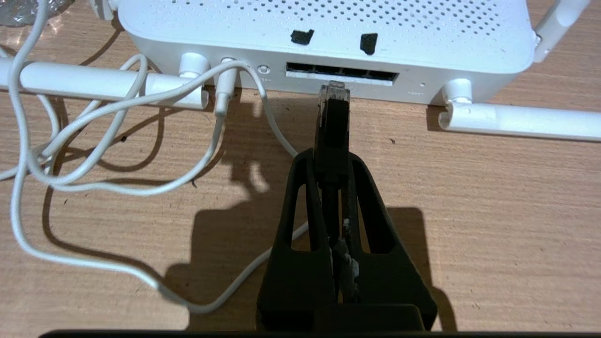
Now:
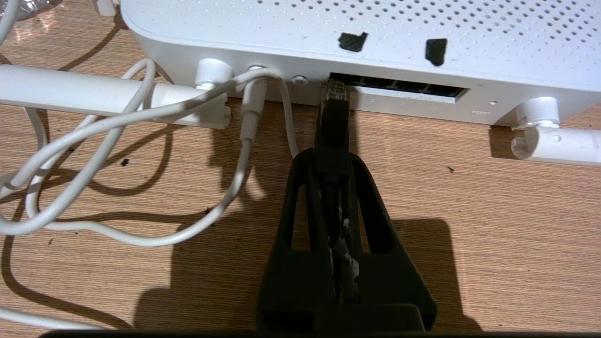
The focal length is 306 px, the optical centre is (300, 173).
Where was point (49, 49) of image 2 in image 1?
[58, 47]
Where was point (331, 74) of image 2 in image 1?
[288, 63]
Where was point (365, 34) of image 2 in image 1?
[312, 31]
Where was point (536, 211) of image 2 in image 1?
[462, 174]
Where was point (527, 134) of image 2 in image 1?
[448, 110]
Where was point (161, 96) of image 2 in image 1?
[152, 83]
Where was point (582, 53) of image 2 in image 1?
[486, 43]
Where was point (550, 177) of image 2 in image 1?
[475, 146]
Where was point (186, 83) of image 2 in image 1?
[171, 72]
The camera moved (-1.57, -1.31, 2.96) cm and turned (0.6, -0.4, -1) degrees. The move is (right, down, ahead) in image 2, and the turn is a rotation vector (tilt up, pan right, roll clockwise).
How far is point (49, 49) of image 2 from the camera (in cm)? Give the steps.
Match in image 1: (58, 47)
Lens distortion: small
Corrected for the turn = (58, 47) rotated by (-0.6, 0.4, 1) degrees = (65, 47)
Disparity in x = 65 - 49 = 16 px
Pixels from centre = 65 - 300 = -235 px
Depth = (focal length * move right - pixels from centre * move ahead) / disparity = (306 * (-1.57) - (-235) * 2.96) / 16 = (-480.42 - (-695.6)) / 16 = 215.18 / 16 = 13.4 cm
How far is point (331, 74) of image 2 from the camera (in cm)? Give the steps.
Match in image 1: (288, 63)
Lens distortion: small
Corrected for the turn = (288, 63) rotated by (-0.6, 0.4, 1) degrees = (292, 66)
Disparity in x = 292 - 331 = -39 px
Pixels from centre = 292 - 300 = -8 px
Depth = (focal length * move right - pixels from centre * move ahead) / disparity = (306 * (-1.57) - (-8) * 2.96) / (-39) = (-480.42 - (-23.68)) / (-39) = -456.74 / (-39) = 11.7 cm
